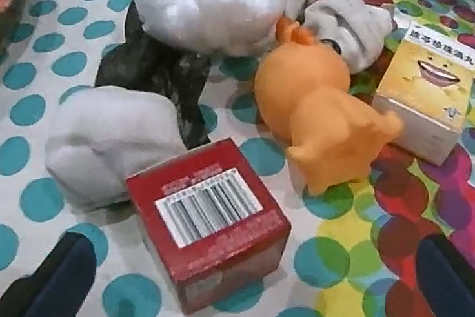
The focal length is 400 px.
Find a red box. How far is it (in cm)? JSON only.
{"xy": [215, 226], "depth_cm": 12.6}
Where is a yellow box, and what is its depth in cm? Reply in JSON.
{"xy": [427, 81], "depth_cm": 20.6}
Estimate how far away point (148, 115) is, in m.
0.156
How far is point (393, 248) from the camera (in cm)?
17.1
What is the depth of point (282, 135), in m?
0.197
